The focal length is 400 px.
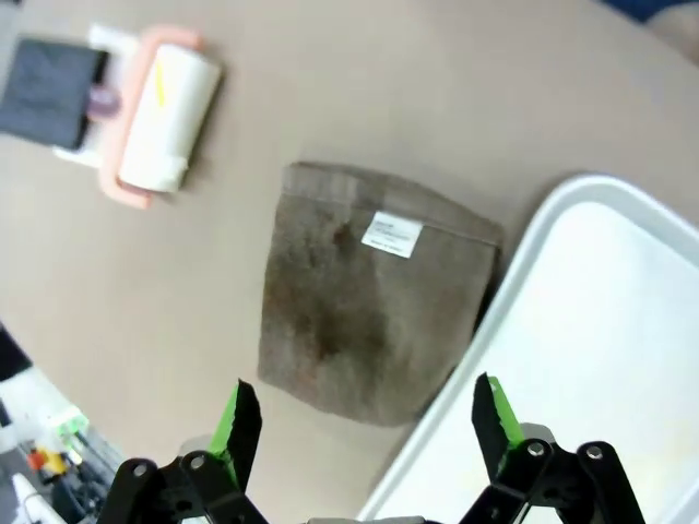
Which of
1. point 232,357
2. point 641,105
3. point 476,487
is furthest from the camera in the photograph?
point 232,357

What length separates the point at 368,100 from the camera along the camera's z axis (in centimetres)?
26.1

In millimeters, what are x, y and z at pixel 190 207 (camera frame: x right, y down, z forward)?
(-132, -52, 314)

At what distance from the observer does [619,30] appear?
0.20 m

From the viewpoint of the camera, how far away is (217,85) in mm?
293

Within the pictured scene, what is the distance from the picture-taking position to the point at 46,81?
0.22 m

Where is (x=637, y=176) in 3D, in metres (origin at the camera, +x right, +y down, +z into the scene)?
(0.194, -0.063, 0.215)

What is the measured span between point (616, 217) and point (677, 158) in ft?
0.23

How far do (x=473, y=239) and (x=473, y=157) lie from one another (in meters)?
0.06

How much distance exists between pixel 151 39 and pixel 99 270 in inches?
9.29

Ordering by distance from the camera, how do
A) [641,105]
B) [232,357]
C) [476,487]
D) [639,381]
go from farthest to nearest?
[232,357] → [476,487] → [639,381] → [641,105]

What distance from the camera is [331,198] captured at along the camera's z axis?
0.862 feet

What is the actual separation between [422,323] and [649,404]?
0.19m

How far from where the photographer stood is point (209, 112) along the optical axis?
0.979 feet

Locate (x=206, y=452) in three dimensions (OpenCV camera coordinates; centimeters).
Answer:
(-3.8, 4.9, 9.4)

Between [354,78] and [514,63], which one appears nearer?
[514,63]

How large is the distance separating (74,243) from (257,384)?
262 millimetres

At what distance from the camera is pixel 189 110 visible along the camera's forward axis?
0.885 ft

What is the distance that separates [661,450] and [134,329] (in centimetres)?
48.6

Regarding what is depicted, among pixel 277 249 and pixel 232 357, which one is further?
pixel 232 357

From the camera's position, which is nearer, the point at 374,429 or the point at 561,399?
the point at 561,399

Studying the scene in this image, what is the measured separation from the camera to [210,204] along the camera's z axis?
308 mm

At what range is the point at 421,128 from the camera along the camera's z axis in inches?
10.01
